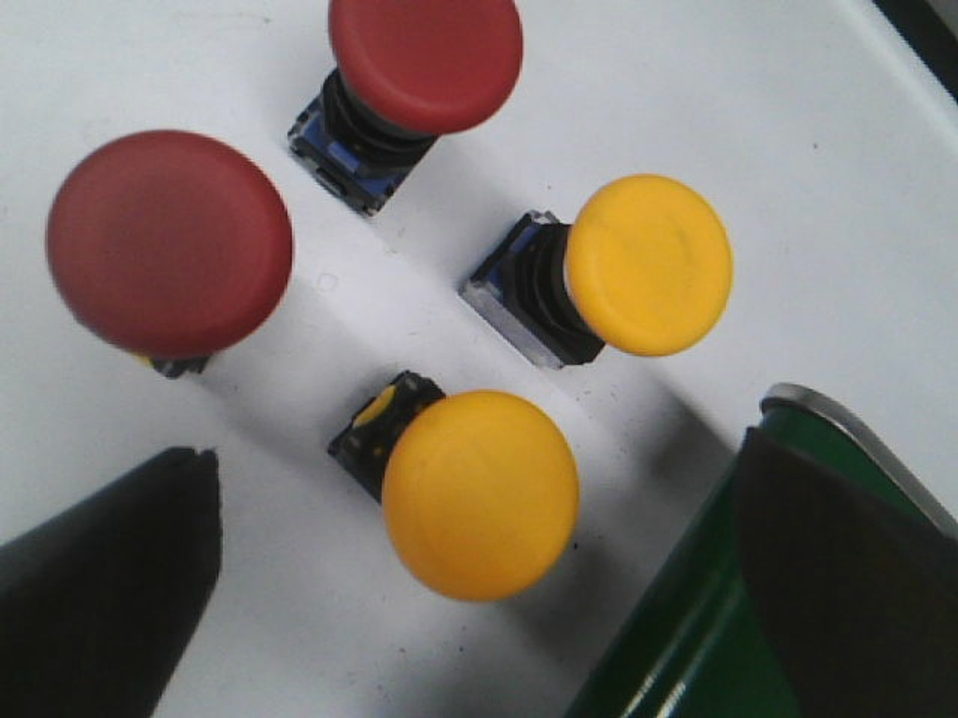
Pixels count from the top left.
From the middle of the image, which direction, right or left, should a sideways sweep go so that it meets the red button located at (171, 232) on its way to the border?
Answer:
Left
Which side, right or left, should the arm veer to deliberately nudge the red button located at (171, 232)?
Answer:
Left
